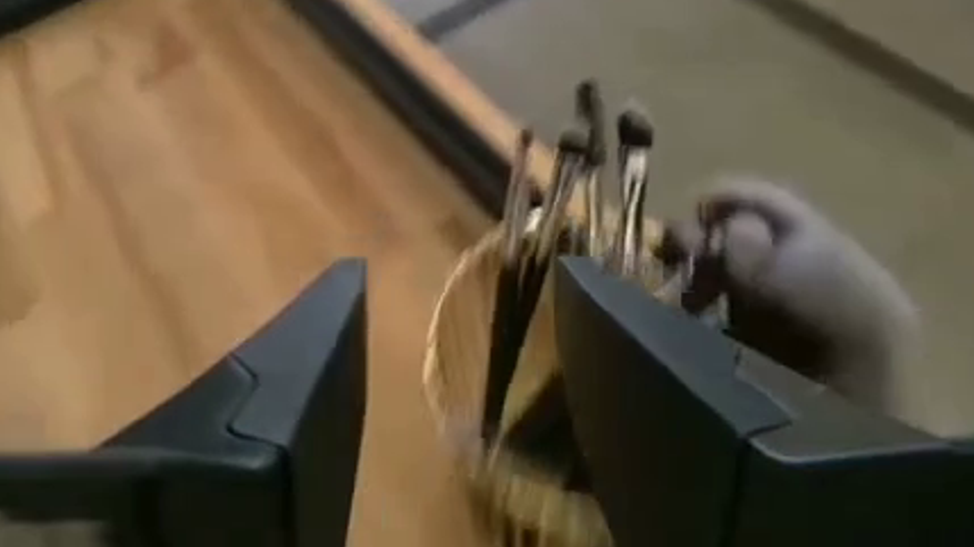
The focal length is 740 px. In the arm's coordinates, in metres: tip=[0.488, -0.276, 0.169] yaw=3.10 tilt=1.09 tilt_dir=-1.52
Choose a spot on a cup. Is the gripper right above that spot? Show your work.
Cup: at (527, 414)
Spot straight below the gripper: (516, 500)
Offset right in the image ≈ 0.004 m
Offset up in the image ≈ 0.015 m
Image right, in the arm's axes = (cos(yaw), sin(yaw)) = (cos(3.10), sin(3.10)) = (-0.999, 0.042)
Image up, in the arm's axes = (-sin(yaw), cos(yaw)) = (-0.042, -0.999)
Move = offset right · image right + offset up · image up = 0.004 · (-0.999, 0.042) + 0.015 · (-0.042, -0.999) = (-0.005, -0.015) m
Target = tip + move = (0.488, -0.276) + (-0.005, -0.015) = (0.483, -0.291) m
Distance to move = √((-0.005)² + (-0.015)²) = 0.016 m
Lined up (within 0.02 m)? 0.016 < 0.02, so yes
